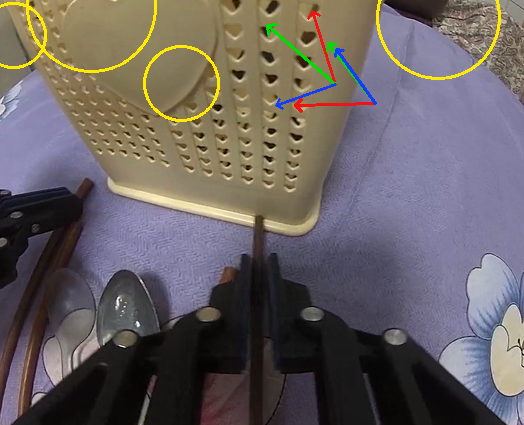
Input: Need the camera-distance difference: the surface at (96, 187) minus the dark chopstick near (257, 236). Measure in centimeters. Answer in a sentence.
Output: The front-to-back separation from the dark chopstick near (257, 236) back to the surface at (96, 187) is 2.2 cm.
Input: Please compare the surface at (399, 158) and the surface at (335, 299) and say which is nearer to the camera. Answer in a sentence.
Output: In this photo, of the surface at (399, 158) and the surface at (335, 299), the one closer to the camera is the surface at (335, 299).
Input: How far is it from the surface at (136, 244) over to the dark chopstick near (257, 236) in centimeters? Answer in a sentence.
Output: The real-world distance between the surface at (136, 244) and the dark chopstick near (257, 236) is approximately 6.8 cm.
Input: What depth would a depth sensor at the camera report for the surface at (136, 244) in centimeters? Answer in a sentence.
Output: Relative to the camera, the surface at (136, 244) sits at a depth of 13.7 cm.
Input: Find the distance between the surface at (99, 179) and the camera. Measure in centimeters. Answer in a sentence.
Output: In this image, the depth of the surface at (99, 179) is roughly 16.0 cm.
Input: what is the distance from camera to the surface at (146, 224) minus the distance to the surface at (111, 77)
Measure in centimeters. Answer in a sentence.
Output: The distance from the camera to the surface at (146, 224) minus the distance to the surface at (111, 77) comes out to 7.0 cm.
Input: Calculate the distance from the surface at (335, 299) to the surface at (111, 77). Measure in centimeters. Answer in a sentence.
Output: The surface at (335, 299) and the surface at (111, 77) are 13.4 cm apart.
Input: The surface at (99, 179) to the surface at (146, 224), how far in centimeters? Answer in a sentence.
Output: The surface at (99, 179) and the surface at (146, 224) are 5.8 cm apart.
